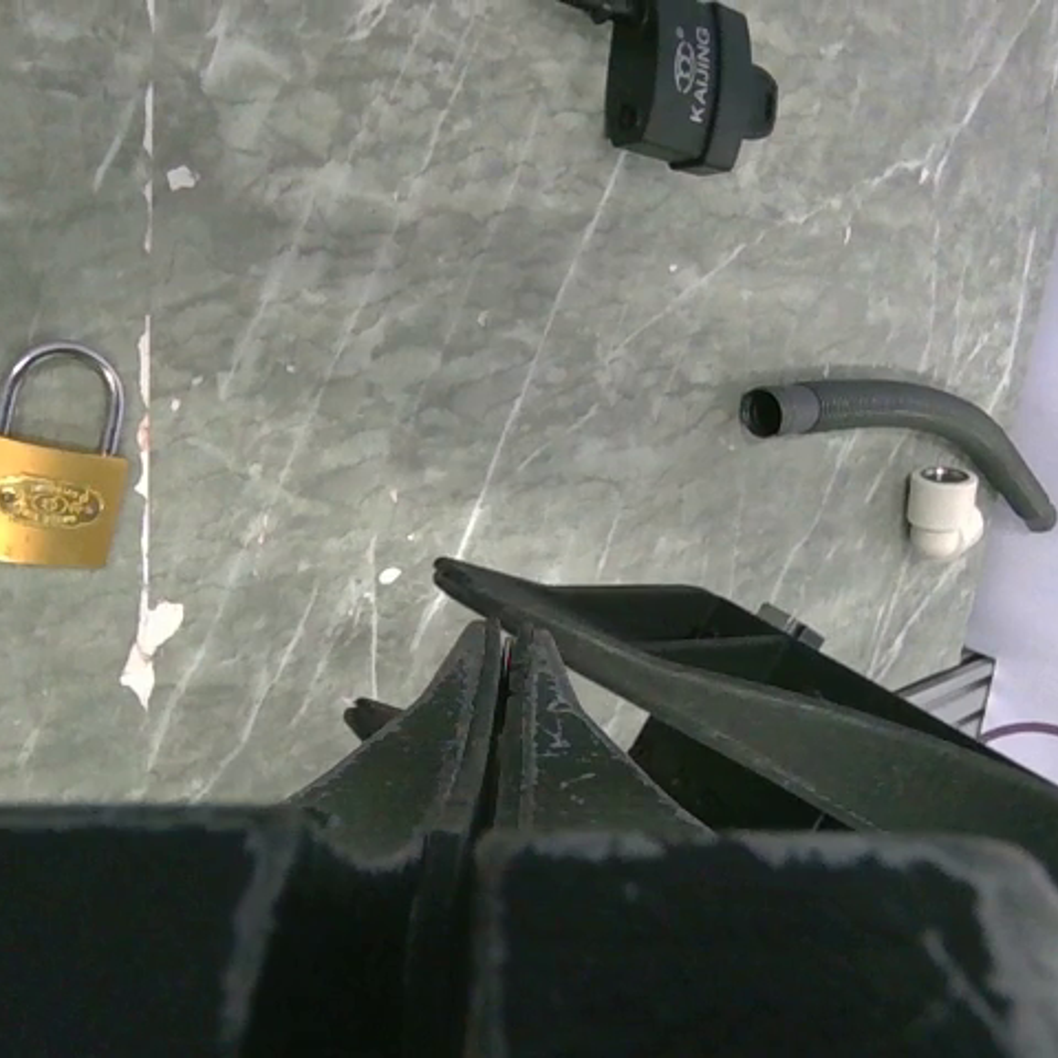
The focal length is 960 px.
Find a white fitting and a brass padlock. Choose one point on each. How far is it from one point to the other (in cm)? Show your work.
White fitting: pixel (942, 486), depth ≈ 55.6 cm
Brass padlock: pixel (38, 512), depth ≈ 23.8 cm
Difference in the image plane ≈ 35.8 cm
Depth difference = 55.6 - 23.8 = 31.8 cm
Distance = √(difference in the image plane² + depth difference²) = √(35.8² + 31.8²) = 47.9 cm
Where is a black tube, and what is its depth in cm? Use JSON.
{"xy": [805, 406], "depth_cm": 44.0}
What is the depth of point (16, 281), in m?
0.233
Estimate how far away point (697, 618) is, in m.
0.215
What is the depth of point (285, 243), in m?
0.276
